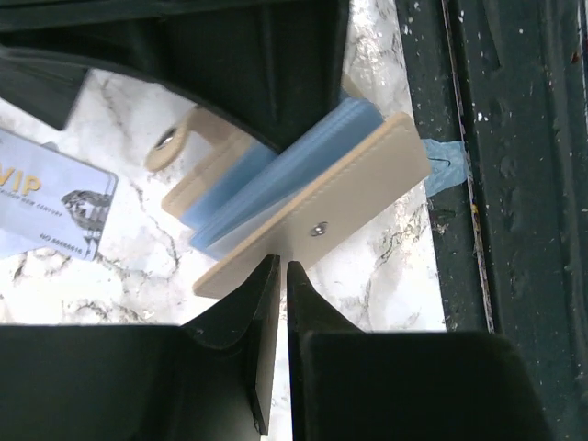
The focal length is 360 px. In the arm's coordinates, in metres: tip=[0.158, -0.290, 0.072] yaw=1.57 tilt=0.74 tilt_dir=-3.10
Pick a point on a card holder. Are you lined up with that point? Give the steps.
Card holder: at (364, 183)
Spot straight below the gripper: (289, 243)
Error right in the picture: about 0.032 m
Error up in the picture: about 0.036 m
Picture right, in the arm's axes = (cos(yaw), sin(yaw)) = (cos(1.57), sin(1.57)) = (0.001, 1.000)
Picture up, in the arm's axes = (-sin(yaw), cos(yaw)) = (-1.000, 0.001)
Move = error right * picture right + error up * picture up = 0.032 * (0.001, 1.000) + 0.036 * (-1.000, 0.001) = (-0.036, 0.032) m
New position = tip + move = (0.158, -0.290) + (-0.036, 0.032) = (0.122, -0.258) m
Length of the move = sqrt((-0.036)^2 + 0.032^2) = 0.048 m
Lined up (within 0.02 m)? 0.048 >= 0.02, so no
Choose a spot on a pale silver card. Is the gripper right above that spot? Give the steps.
Pale silver card: at (56, 197)
Spot straight below the gripper: (289, 243)
Error right in the picture: about -0.132 m
Error up in the picture: about 0.027 m
Picture right, in the arm's axes = (cos(yaw), sin(yaw)) = (cos(1.57), sin(1.57)) = (0.001, 1.000)
Picture up, in the arm's axes = (-sin(yaw), cos(yaw)) = (-1.000, 0.001)
Move = error right * picture right + error up * picture up = -0.132 * (0.001, 1.000) + 0.027 * (-1.000, 0.001) = (-0.027, -0.132) m
New position = tip + move = (0.158, -0.290) + (-0.027, -0.132) = (0.131, -0.422) m
Length of the move = sqrt((-0.027)^2 + (-0.132)^2) = 0.135 m
Lined up (within 0.02 m)? 0.135 >= 0.02, so no
